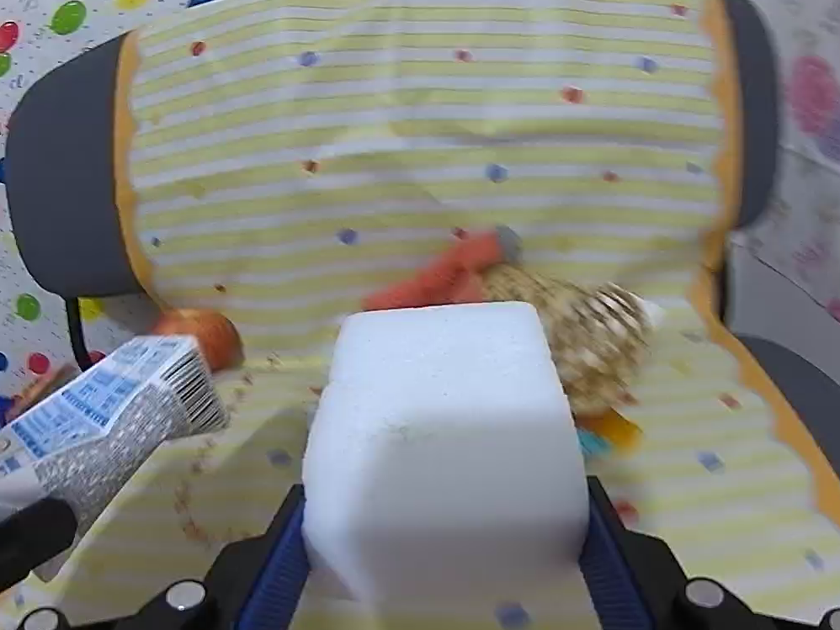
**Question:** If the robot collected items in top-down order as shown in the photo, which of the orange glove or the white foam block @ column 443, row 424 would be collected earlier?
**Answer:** the orange glove

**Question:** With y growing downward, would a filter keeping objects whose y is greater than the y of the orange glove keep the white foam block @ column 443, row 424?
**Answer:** yes

